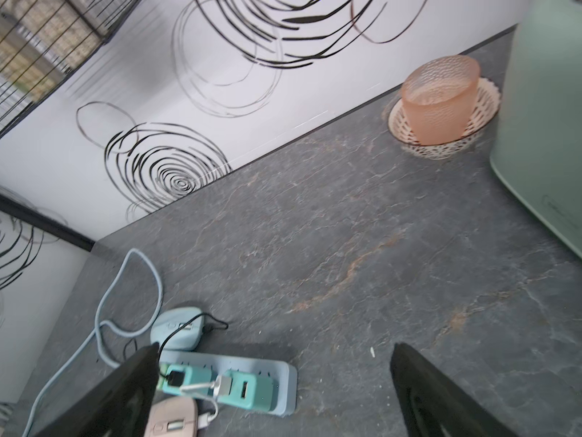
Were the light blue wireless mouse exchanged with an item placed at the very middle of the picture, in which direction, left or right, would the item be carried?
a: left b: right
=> a
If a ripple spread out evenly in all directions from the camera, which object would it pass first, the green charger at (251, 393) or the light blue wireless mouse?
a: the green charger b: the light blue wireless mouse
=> a
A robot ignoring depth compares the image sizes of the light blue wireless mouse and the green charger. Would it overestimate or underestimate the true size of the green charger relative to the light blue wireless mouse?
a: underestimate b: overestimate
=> b
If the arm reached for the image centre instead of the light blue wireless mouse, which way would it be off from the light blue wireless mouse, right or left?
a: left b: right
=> b
